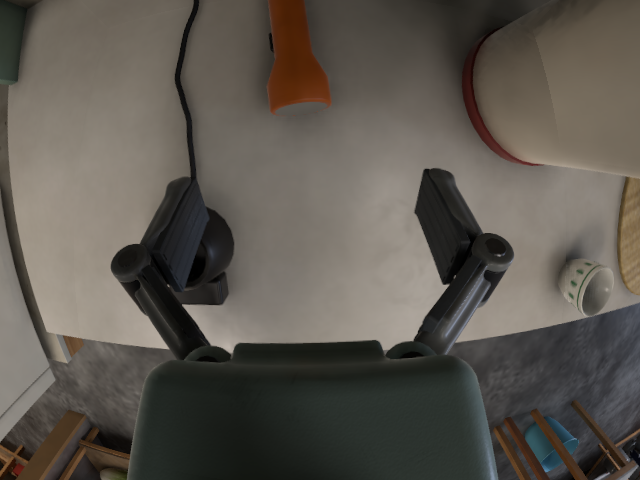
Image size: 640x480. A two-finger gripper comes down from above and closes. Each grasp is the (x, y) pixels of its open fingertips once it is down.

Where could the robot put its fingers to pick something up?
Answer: [[567, 313], [597, 252]]

